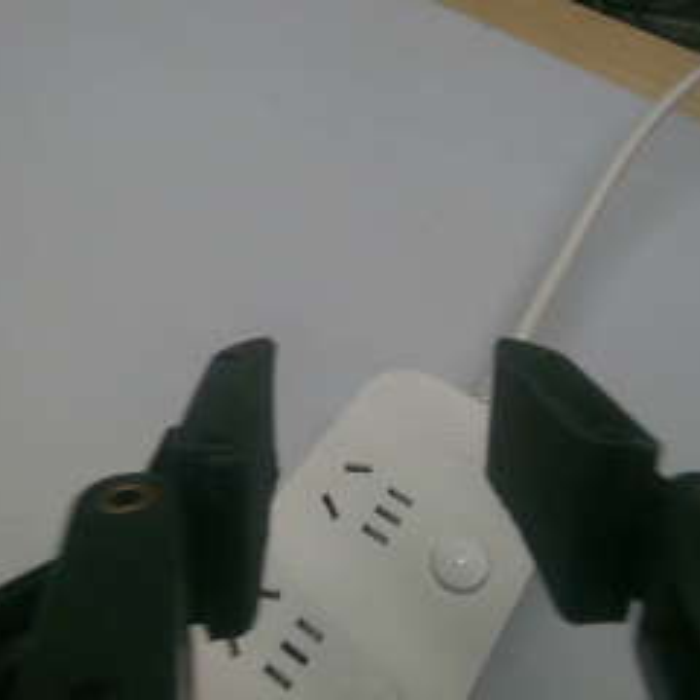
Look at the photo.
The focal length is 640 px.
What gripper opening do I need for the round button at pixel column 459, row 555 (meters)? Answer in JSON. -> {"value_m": 0.014}
